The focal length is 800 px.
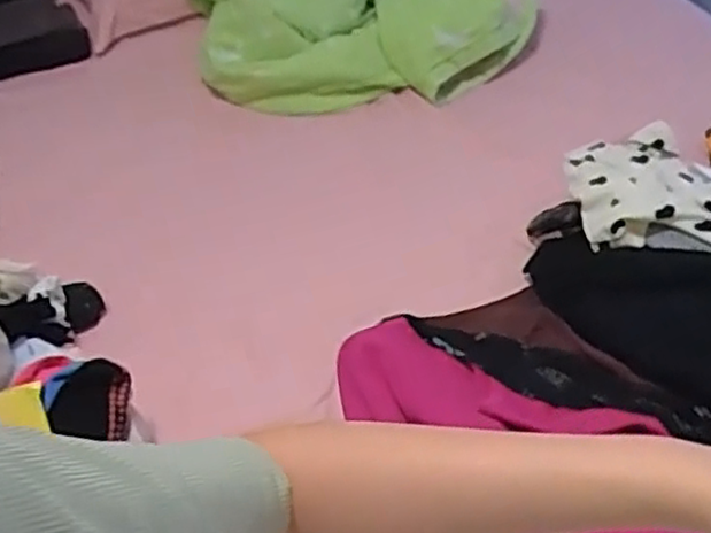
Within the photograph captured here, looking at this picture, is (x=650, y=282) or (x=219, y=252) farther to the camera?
(x=219, y=252)

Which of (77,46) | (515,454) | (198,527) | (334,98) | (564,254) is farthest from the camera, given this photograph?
(77,46)

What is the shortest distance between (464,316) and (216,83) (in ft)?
2.520

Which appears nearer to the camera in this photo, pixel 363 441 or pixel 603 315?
pixel 363 441

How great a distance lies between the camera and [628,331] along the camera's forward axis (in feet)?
3.392

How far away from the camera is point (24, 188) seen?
5.280ft

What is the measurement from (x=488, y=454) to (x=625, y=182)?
771 millimetres

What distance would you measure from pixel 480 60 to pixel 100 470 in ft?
4.379

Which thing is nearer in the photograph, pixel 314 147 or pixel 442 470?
pixel 442 470

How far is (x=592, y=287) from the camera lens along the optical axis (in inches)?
41.64

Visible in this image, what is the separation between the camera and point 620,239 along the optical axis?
39.84 inches

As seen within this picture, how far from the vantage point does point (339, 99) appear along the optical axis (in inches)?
60.72

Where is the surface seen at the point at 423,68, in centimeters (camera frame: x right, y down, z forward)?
(12.5, -36.4, 146.3)

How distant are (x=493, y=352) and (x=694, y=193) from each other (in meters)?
0.347

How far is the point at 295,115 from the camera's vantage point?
1.579 metres

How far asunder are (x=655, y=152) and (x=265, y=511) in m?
0.944

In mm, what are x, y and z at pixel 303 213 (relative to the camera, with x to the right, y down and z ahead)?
(-102, -108, 1638)

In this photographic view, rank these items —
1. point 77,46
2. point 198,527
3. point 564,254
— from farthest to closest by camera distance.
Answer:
point 77,46
point 564,254
point 198,527

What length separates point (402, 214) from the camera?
5.011 ft

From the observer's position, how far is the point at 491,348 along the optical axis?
104.5 cm

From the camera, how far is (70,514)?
0.267 meters

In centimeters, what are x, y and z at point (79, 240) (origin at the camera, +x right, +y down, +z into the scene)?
(-51.1, -4.9, 156.2)

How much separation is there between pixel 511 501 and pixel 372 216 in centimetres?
119.8
